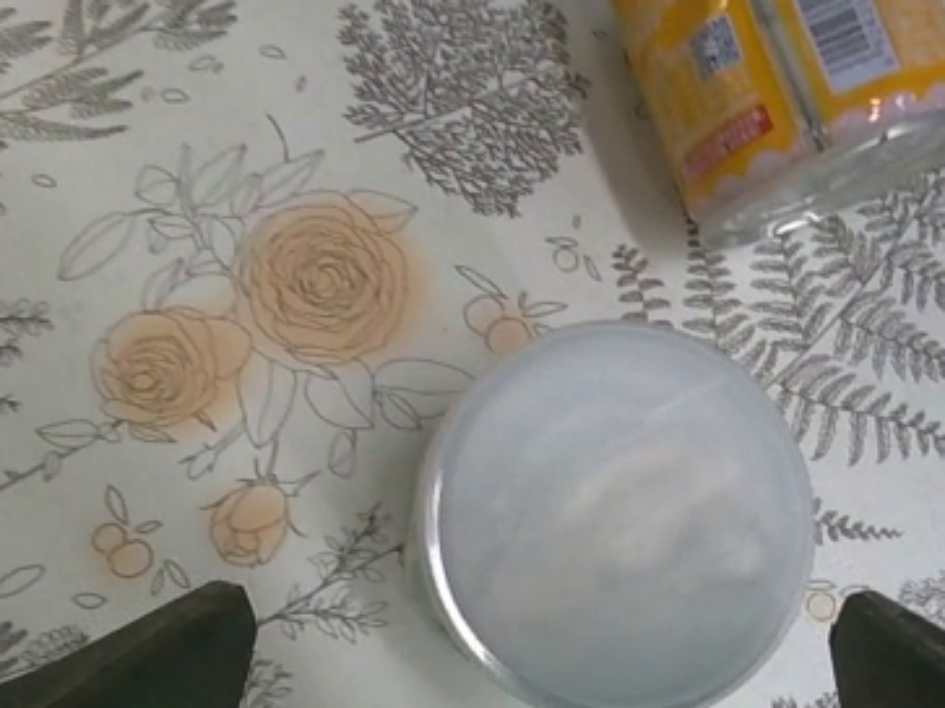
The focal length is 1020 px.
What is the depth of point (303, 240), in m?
0.231
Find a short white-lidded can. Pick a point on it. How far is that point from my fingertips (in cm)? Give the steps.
Where the fingertips would meet: at (531, 614), depth: about 14.9 cm
Short white-lidded can: at (610, 550), depth: about 16.8 cm
Forward = object depth - fingertip depth = 16.8 - 14.9 = 1.9 cm
Right of the fingertips: about 1.3 cm
Down from the fingertips: about -0.8 cm
Total distance = sqrt(forward^2 + right^2 + down^2) = sqrt(1.9^2 + 1.3^2 + (-0.8)^2) = 2.4 cm
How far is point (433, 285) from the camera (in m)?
0.237
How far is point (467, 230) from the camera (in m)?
0.240
